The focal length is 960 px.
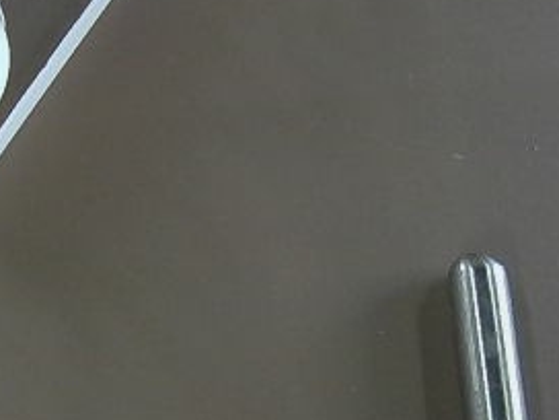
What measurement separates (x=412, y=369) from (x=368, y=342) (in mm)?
21

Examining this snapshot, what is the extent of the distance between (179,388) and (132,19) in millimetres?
164

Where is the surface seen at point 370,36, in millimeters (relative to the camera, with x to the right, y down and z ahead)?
(41, -78, 434)

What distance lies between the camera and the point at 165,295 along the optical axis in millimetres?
396

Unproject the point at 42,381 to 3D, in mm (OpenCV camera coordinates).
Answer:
(-96, 70, 383)

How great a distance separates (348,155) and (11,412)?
0.18 metres

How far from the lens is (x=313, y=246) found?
16.01 inches

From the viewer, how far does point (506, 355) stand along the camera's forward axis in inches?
15.10

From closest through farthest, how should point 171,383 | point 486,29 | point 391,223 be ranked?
point 171,383
point 391,223
point 486,29

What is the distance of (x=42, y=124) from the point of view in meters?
0.41

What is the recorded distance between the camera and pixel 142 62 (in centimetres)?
42.3

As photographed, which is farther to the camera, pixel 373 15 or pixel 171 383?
pixel 373 15

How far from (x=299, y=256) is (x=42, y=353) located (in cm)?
11.4

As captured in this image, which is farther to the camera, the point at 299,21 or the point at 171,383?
the point at 299,21

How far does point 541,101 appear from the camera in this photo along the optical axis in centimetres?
43.2

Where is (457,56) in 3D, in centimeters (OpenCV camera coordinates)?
(7.9, -6.8, 43.5)

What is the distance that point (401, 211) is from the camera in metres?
0.41

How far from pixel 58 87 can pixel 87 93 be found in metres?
0.01

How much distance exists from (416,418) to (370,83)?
5.79 inches

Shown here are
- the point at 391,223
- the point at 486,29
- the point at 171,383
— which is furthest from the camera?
the point at 486,29

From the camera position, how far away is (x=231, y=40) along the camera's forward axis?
429 millimetres

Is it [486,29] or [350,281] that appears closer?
[350,281]

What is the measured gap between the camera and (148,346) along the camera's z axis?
0.39 metres
